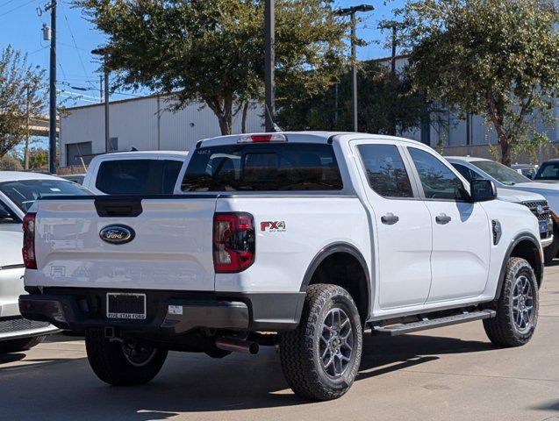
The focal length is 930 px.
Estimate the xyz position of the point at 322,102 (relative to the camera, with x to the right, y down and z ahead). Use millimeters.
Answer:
(2134, -5378, 46125)

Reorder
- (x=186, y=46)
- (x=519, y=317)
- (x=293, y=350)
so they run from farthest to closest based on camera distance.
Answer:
(x=186, y=46) > (x=519, y=317) > (x=293, y=350)

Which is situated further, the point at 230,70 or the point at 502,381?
the point at 230,70

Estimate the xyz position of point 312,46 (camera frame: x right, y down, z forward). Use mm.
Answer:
(777, -3834, 21656)

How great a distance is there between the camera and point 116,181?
13156mm

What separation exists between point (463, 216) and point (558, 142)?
110ft

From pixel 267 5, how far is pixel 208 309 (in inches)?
427

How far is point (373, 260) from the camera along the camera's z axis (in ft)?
23.4

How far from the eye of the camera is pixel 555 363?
8.10 m

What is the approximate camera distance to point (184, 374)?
8.24 meters

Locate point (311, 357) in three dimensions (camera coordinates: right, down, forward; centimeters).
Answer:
(22, 102, 645)

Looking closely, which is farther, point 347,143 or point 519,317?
point 519,317

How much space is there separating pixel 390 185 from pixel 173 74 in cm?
1409

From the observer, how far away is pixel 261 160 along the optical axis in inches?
307

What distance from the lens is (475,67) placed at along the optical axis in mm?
21891

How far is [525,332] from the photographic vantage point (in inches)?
353

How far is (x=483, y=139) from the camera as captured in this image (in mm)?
47688

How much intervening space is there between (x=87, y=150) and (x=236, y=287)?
60.2 metres

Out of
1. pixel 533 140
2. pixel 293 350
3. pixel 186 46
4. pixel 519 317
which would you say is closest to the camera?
pixel 293 350

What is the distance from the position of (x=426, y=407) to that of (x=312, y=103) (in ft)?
132

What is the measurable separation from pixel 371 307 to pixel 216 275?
1.65 m

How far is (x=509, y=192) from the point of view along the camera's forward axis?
15.7m
